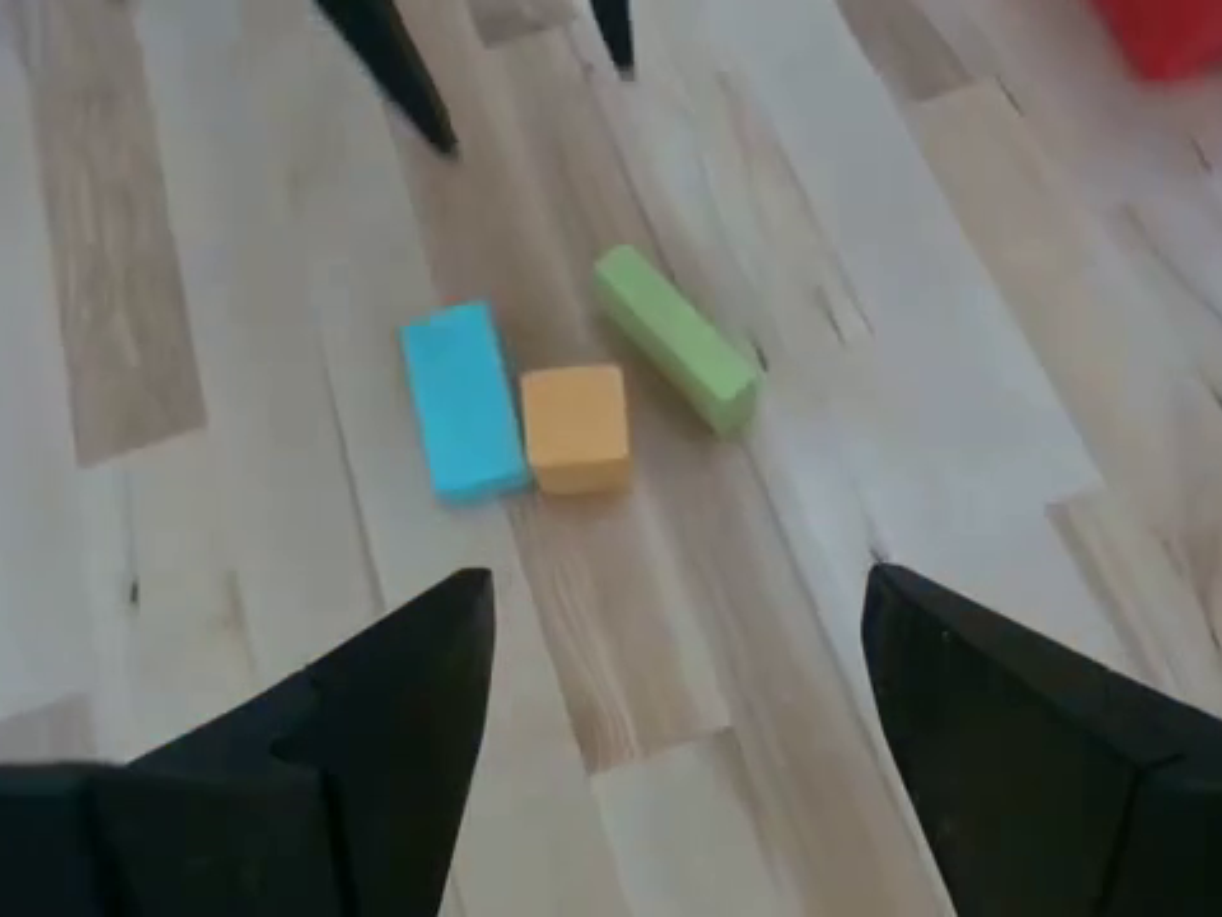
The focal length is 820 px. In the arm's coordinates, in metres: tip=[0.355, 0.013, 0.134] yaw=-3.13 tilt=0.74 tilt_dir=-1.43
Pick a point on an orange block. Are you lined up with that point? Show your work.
Orange block: pixel (579, 449)
Going straight down, the gripper lands at: (700, 704)
Offset right in the picture ≈ -0.030 m
Offset up in the picture ≈ 0.065 m
Picture right, in the arm's axes = (cos(yaw), sin(yaw)) = (cos(-3.13), sin(-3.13)) = (-1.000, -0.012)
Picture up, in the arm's axes = (-sin(yaw), cos(yaw)) = (0.012, -1.000)
Move = offset right × picture right + offset up × picture up = -0.030 × (-1.000, -0.012) + 0.065 × (0.012, -1.000) = (0.031, -0.065) m
Goal = tip + move = (0.355, 0.013) + (0.031, -0.065) = (0.386, -0.052) m
Distance to move = √(0.031² + (-0.065)²) = 0.072 m
Lined up (within 0.02 m)? 0.072 ≥ 0.02, so no
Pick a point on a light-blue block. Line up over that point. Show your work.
Light-blue block: pixel (449, 345)
Going straight down, the gripper lands at: (700, 704)
Offset right in the picture ≈ -0.074 m
Offset up in the picture ≈ 0.108 m
Picture right, in the arm's axes = (cos(yaw), sin(yaw)) = (cos(-3.13), sin(-3.13)) = (-1.000, -0.012)
Picture up, in the arm's axes = (-sin(yaw), cos(yaw)) = (0.012, -1.000)
Move = offset right × picture right + offset up × picture up = -0.074 × (-1.000, -0.012) + 0.108 × (0.012, -1.000) = (0.075, -0.107) m
Goal = tip + move = (0.355, 0.013) + (0.075, -0.107) = (0.430, -0.094) m
Distance to move = √(0.075² + (-0.107)²) = 0.131 m
Already lined up (within 0.02 m)? 0.131 ≥ 0.02, so no
